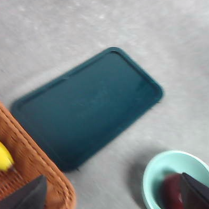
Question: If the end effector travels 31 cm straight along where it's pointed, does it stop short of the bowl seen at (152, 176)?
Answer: no

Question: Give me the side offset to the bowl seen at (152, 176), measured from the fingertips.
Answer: 6.4 cm to the right

